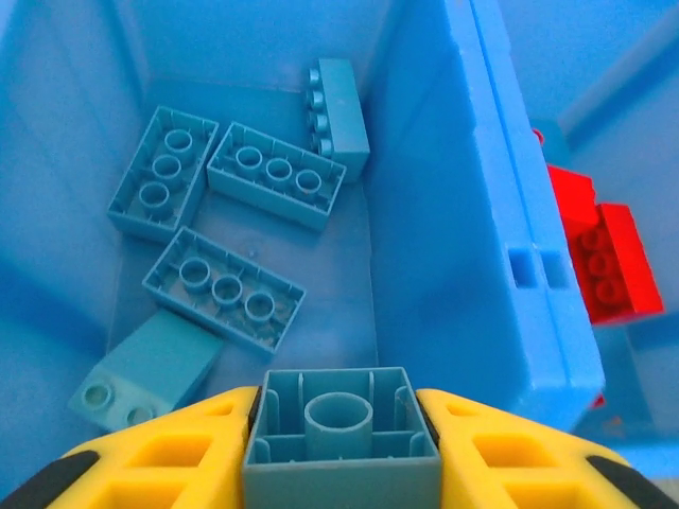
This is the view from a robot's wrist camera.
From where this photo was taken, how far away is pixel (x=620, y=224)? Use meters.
Depth: 0.232 meters.
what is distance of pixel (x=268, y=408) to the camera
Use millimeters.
Somewhere near 86 millimeters.
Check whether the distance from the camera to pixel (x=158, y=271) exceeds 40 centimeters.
No
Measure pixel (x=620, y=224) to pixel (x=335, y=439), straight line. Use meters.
The distance is about 0.230 meters.
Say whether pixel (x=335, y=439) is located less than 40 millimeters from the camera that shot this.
No
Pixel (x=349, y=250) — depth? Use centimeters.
I'd estimate 22.4 centimeters.
